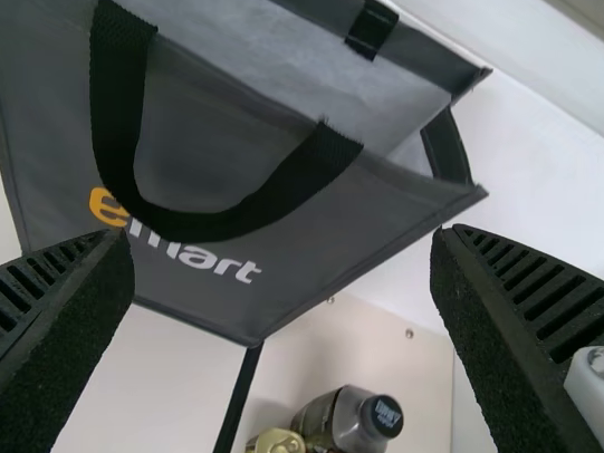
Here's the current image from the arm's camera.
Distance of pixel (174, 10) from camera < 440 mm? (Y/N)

Y

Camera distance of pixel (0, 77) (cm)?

26.6 cm

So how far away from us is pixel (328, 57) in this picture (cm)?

32.2 cm

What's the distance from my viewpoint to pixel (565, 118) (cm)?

35.0 cm

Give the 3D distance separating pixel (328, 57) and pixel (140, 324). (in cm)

37.9 cm

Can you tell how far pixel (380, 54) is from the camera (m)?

0.312 m

